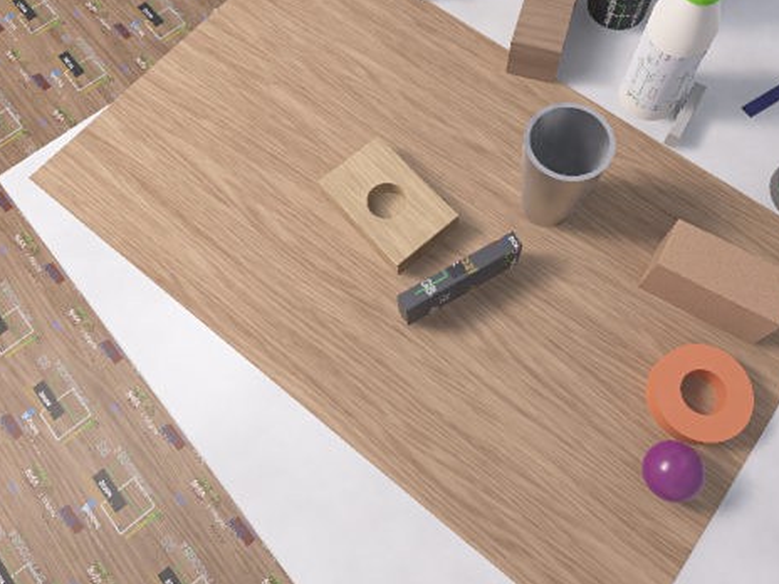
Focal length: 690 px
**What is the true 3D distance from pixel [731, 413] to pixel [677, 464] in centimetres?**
6.3

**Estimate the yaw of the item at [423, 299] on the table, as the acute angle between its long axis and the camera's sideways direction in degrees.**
30

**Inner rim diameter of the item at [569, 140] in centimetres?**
5.4

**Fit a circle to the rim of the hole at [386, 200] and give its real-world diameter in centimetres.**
3.1

